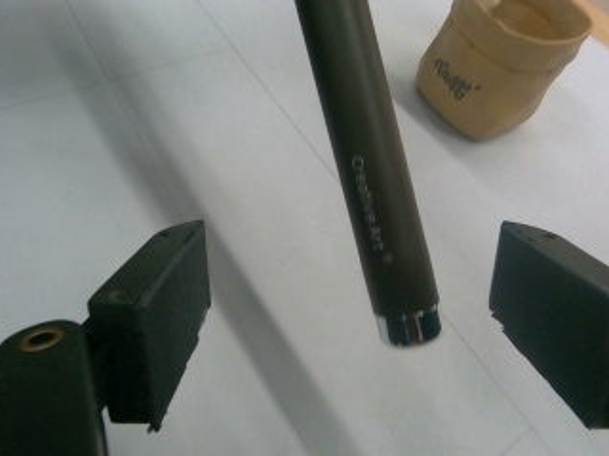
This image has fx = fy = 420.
which one closer to camera, the spot at (x=476, y=420) or the spot at (x=585, y=94)? Format: JSON
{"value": "spot at (x=476, y=420)"}
How much distance lies between the spot at (x=410, y=137) and the spot at (x=423, y=396), point to point? I need it in centimeters. Format: JSON
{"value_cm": 16.6}
Tell me how far it is between the comb at (x=372, y=171) and the spot at (x=585, y=94). I need it in centimeters. Format: JSON
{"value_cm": 31.4}
please estimate depth for the spot at (x=141, y=63)
I need it in centimeters. Format: JSON
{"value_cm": 29.3}
Calculate the distance from the spot at (x=425, y=190) to the spot at (x=208, y=73). I need it in centimeters. Format: JSON
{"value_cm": 17.2}
How much deeper does the spot at (x=425, y=190) sit in the image than the comb at (x=372, y=171)? I need it in centimeters. Format: JSON
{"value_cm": 15.2}
Quick check: how far is the spot at (x=141, y=63) from the spot at (x=476, y=420)? I need it in centimeters. Format: JSON
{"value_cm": 30.1}
